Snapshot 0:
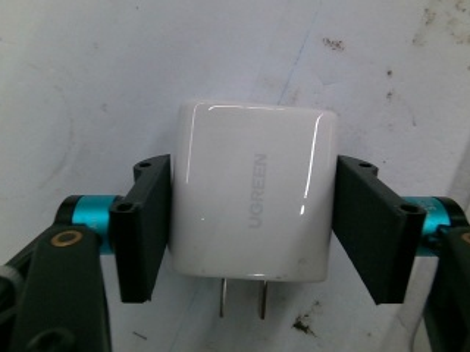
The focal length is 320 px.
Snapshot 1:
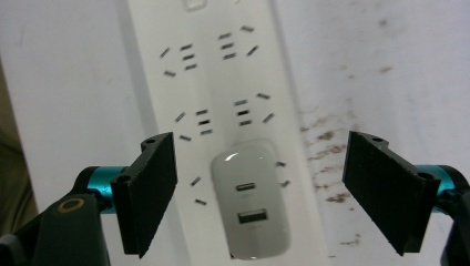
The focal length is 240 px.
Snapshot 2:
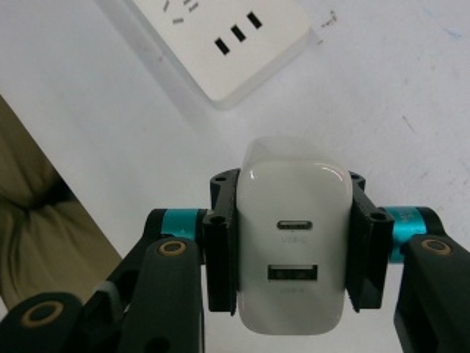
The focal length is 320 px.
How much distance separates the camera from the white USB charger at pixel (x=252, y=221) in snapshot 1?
Around 0.144 meters.
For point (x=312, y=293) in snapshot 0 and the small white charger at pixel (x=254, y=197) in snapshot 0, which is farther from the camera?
Probably point (x=312, y=293) in snapshot 0.
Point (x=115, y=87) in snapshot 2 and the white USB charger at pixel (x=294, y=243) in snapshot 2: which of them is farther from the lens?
That would be point (x=115, y=87) in snapshot 2.
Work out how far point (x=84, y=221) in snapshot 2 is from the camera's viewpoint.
Somewhere near 0.399 meters.
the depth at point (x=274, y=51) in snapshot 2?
Somewhere near 0.212 meters.
